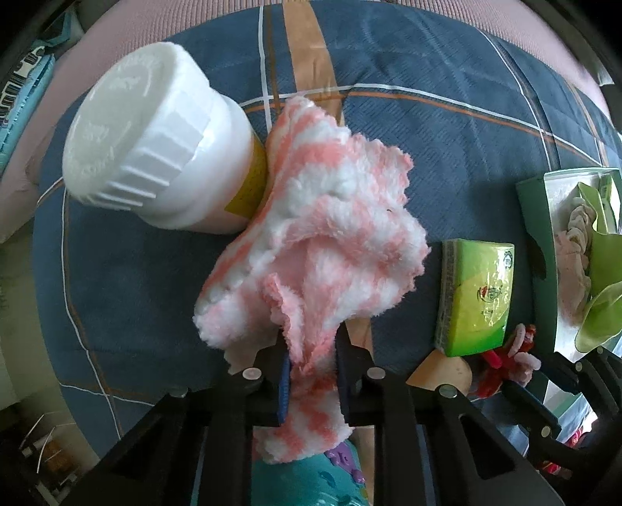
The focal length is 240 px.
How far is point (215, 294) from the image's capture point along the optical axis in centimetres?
9.7

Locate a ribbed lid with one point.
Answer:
(155,156)

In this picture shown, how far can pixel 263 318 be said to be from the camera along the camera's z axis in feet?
0.35

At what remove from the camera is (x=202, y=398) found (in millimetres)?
69

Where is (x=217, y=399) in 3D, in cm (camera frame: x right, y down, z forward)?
(-2.9, 4.2, 6.3)

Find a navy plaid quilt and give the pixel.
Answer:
[447,129]

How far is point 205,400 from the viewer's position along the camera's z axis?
6.8 cm

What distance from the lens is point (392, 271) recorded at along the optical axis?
0.322 feet

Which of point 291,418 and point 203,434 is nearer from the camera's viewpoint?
point 203,434

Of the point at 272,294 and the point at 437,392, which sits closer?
the point at 437,392

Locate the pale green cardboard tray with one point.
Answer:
[533,218]

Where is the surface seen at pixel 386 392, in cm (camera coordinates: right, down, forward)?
(2.5, 4.1, 6.7)

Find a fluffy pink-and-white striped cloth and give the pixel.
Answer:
[323, 218]

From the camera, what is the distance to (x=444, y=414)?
0.06 m

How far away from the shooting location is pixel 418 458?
0.133 ft

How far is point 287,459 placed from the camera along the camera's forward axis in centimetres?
9.1

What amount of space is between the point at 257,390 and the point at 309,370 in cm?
3.1

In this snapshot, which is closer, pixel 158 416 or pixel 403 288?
pixel 158 416

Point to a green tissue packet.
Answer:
(476, 296)

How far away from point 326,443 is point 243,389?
57 mm
